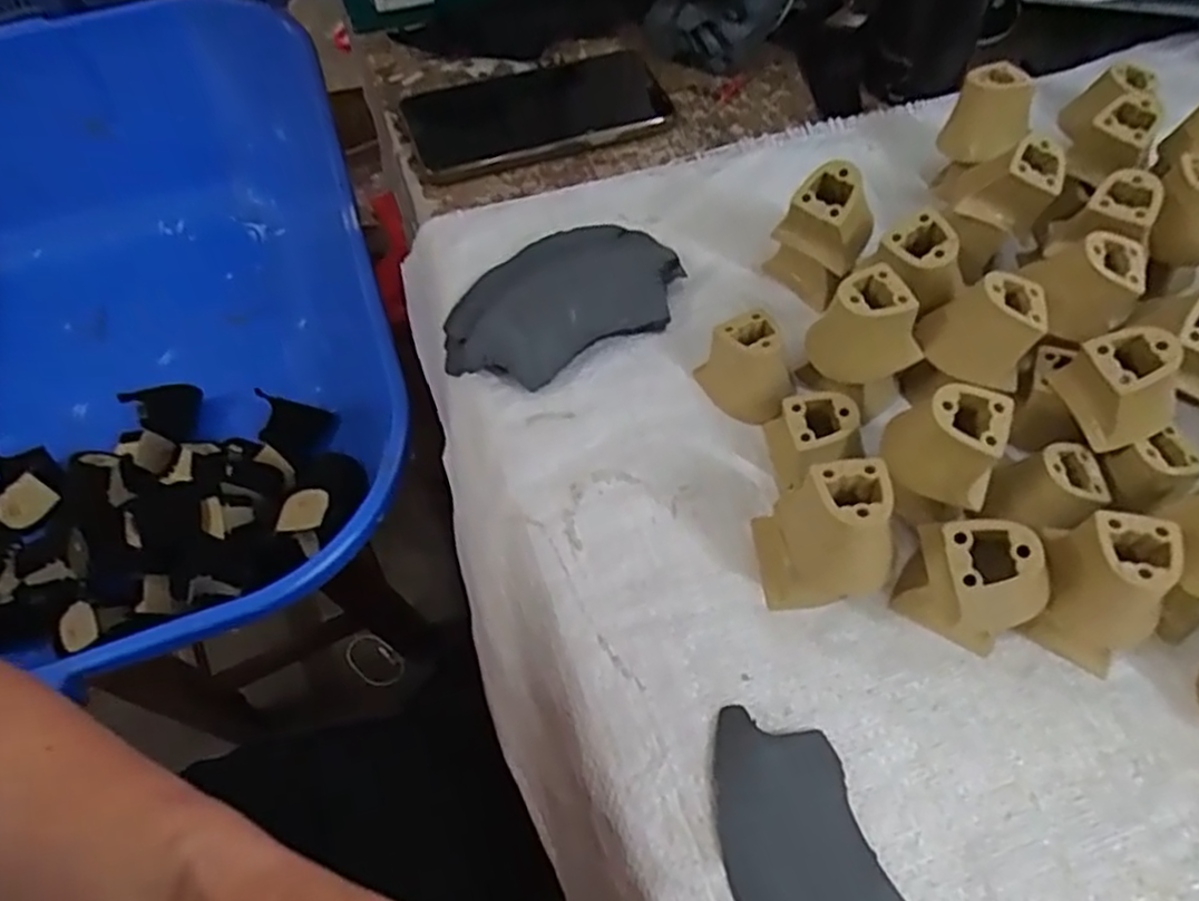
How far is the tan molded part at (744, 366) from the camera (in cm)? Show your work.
Opposite edges: (720, 324), (769, 421)
Physical size ≈ 5.3 cm
Size in the image = sqrt((769 - 720)^2 + (421 - 324)^2) = 109 px
Focal length ≈ 800 px
Depth = focal length * physical size / size in the image = 800 * 5.3 / 109 = 38.9 cm
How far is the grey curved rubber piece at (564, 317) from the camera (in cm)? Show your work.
Opposite edges: (445, 366), (677, 254)
Physical size ≈ 13.6 cm
Size in the image = sqrt((677 - 445)^2 + (366 - 254)^2) = 258 px
Depth = focal length * physical size / size in the image = 800 * 13.6 / 258 = 42.2 cm
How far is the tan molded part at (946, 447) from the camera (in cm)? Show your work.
Opposite edges: (879, 444), (1007, 444)
Physical size ≈ 5.3 cm
Size in the image = 1007 - 879 = 128 px
Depth = focal length * physical size / size in the image = 800 * 5.3 / 128 = 33.1 cm
